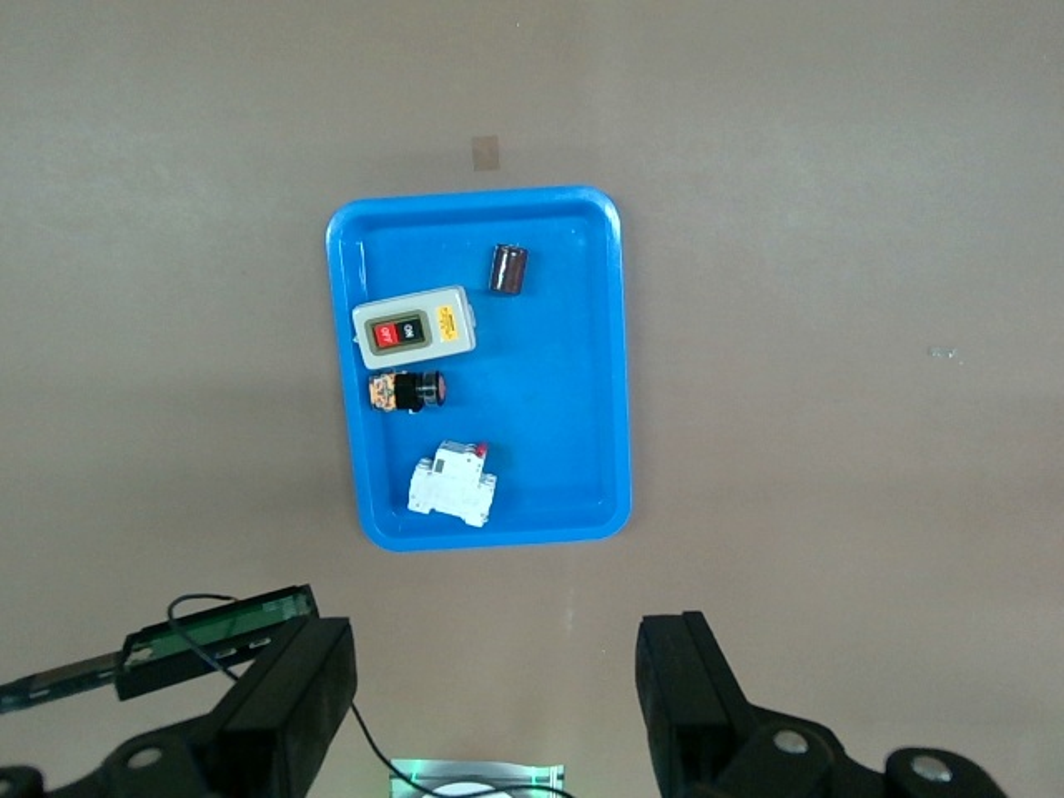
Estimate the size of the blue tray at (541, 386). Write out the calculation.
Physical size ~ 32.9 cm
Opposite edges: (470, 194), (492, 544)
Size in the image = sqrt((492 - 470)**2 + (544 - 194)**2) = 351 px
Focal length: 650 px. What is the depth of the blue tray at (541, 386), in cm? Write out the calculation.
Distance from the camera = focal length * physical size / size in the image = 650 * 32.9 / 351 = 60.9 cm
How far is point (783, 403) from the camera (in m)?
0.629
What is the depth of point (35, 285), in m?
0.610
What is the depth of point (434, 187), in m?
0.590
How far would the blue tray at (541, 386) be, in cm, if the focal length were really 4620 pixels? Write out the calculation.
Distance from the camera = focal length * physical size / size in the image = 4620 * 32.9 / 351 = 433.0 cm
